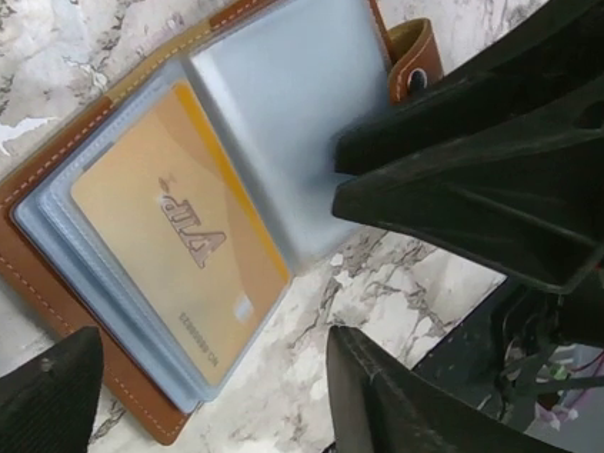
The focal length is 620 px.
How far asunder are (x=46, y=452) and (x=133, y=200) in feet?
0.301

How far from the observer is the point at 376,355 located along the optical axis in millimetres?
121

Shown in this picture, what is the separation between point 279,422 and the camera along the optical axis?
25.7cm

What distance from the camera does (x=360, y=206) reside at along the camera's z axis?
20.5 cm

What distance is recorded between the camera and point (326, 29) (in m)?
0.223

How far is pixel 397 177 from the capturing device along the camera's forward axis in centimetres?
19.6

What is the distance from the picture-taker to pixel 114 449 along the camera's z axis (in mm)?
196

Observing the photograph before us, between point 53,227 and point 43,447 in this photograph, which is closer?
point 43,447

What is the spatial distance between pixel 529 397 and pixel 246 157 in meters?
0.331

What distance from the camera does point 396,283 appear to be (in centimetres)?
31.6

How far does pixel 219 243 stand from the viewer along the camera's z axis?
0.205m

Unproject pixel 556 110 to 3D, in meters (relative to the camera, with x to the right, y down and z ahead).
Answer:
(0.068, -0.031, 0.175)

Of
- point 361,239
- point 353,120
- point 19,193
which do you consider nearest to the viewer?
point 19,193

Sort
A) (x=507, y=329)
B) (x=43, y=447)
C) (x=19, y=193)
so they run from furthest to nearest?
(x=507, y=329) > (x=19, y=193) > (x=43, y=447)

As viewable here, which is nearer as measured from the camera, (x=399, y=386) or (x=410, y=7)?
(x=399, y=386)

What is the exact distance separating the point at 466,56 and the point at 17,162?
0.842 feet

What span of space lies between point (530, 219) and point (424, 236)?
33 mm

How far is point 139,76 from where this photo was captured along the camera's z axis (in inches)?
7.37

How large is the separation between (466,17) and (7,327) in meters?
0.282

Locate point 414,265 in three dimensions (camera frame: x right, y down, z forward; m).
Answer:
(0.058, 0.020, 0.329)

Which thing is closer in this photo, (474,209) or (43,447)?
(43,447)

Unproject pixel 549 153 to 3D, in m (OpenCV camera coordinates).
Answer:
(0.070, -0.021, 0.186)

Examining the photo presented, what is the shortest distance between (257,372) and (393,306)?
97 mm
